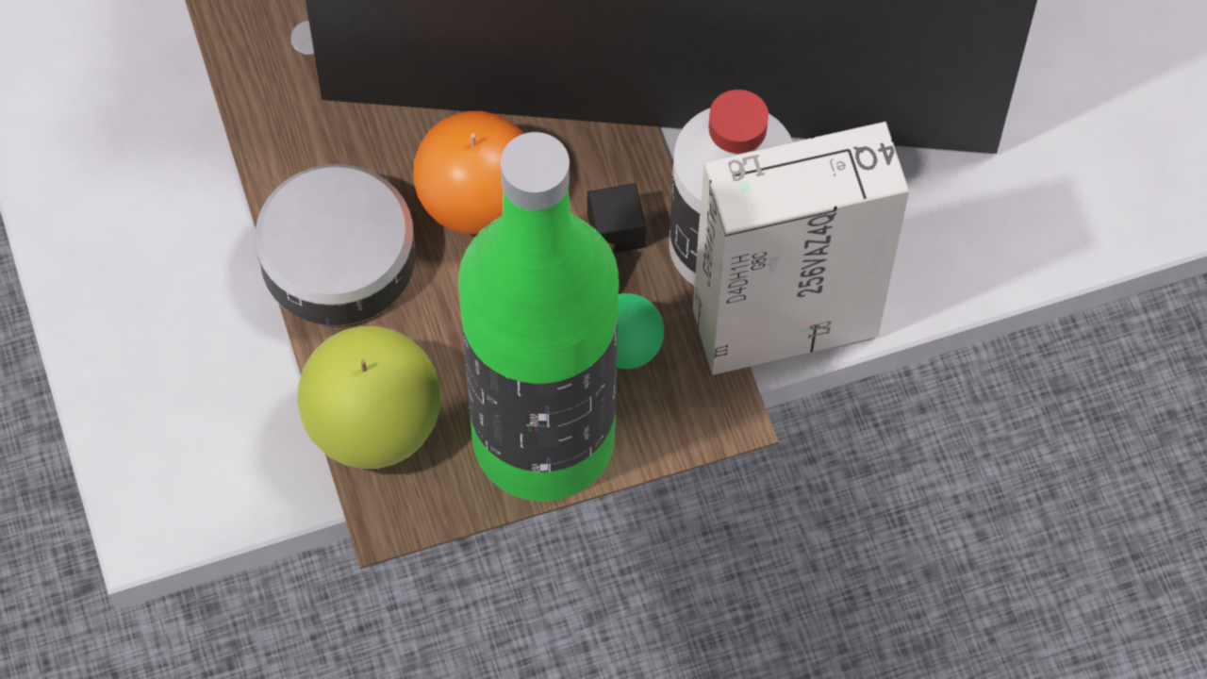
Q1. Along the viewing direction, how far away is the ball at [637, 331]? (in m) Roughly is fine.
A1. It's 1.5 m away.

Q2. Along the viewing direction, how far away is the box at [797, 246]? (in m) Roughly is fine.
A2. It's 1.4 m away.

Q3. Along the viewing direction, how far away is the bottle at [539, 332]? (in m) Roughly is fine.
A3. It's 1.4 m away.

